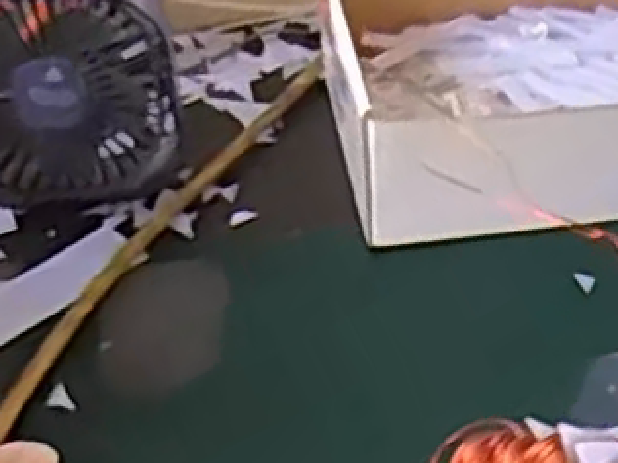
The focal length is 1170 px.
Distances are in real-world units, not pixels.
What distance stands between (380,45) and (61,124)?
0.188 m

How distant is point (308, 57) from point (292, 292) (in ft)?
0.663

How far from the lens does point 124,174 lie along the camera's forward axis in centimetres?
64.9

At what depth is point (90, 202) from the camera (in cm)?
65.0

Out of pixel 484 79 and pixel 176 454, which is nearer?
pixel 176 454

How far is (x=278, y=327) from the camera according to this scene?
1.881ft

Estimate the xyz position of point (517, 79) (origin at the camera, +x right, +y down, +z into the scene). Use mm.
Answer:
(115, -85, 644)

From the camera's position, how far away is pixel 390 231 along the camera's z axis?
0.586 metres

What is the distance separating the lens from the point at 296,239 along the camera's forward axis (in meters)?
0.611

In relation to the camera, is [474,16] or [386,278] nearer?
[386,278]

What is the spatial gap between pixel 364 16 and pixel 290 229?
0.518 feet

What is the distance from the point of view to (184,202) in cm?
63.9

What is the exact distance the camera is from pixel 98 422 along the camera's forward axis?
52.6 cm

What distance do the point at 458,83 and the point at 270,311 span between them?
0.168 m

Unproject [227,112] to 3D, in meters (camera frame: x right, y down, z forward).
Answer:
(-0.044, -0.068, 0.706)

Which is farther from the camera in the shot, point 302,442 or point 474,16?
point 474,16

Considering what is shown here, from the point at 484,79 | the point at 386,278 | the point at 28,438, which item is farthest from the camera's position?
the point at 484,79

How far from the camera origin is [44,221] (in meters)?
0.640

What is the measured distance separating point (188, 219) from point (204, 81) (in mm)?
128

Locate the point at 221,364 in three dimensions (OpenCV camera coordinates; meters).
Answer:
(-0.038, 0.062, 0.556)

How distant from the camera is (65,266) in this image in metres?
0.612

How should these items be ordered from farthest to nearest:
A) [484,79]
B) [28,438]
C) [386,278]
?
[484,79] > [386,278] > [28,438]

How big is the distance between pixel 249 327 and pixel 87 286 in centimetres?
7.8
